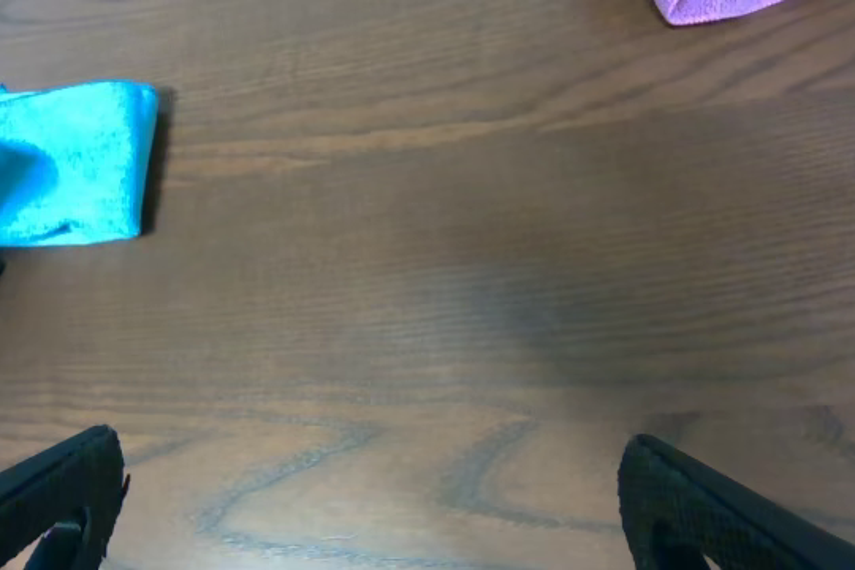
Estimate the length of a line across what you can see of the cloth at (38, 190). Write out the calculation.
Physical span ≈ 11.3 cm
Edge pixels: (38, 92), (38, 244)
Span in pixels = 244 − 92 = 152 px
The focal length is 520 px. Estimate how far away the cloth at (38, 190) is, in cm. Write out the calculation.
Distance = focal length × physical span ÷ span in pixels = 520 × 11.3 ÷ 152 = 38.7 cm
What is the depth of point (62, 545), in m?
0.082
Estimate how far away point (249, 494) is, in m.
0.281
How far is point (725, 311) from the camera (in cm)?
26.4
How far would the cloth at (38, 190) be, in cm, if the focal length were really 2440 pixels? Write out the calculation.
Distance = focal length × physical span ÷ span in pixels = 2440 × 11.3 ÷ 152 = 181.4 cm
